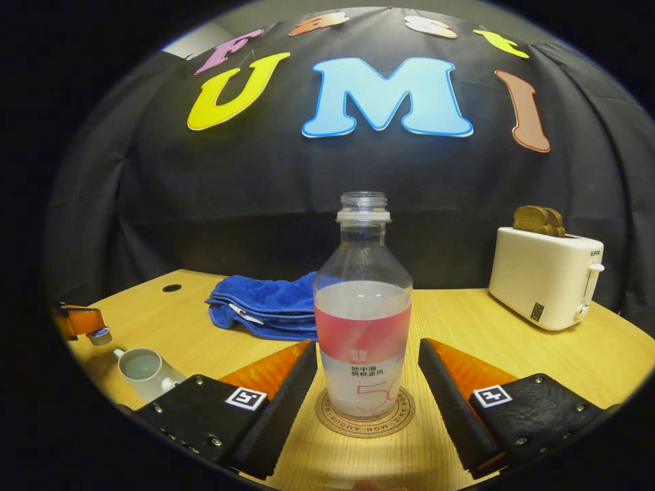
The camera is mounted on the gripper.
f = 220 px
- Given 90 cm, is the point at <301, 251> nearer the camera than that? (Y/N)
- Y
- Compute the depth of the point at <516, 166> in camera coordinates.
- 29.9 cm
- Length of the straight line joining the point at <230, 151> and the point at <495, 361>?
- 64.3 cm
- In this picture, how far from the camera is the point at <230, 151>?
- 43.7 cm
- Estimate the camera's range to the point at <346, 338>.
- 9.9 cm
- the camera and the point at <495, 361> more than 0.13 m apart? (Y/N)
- Y
